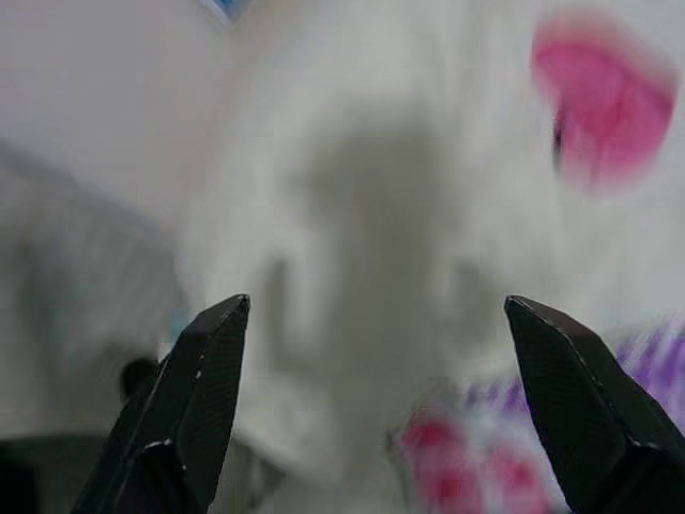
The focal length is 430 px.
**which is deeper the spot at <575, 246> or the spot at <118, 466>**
spot at <575, 246>

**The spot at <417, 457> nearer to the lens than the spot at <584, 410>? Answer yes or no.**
No

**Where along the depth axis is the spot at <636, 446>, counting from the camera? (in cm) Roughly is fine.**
7

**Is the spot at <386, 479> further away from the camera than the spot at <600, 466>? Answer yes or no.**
Yes

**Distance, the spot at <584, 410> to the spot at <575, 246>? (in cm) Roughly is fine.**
14

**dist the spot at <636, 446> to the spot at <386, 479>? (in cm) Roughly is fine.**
20

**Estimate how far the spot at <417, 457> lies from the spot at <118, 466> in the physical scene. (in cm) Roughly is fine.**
20

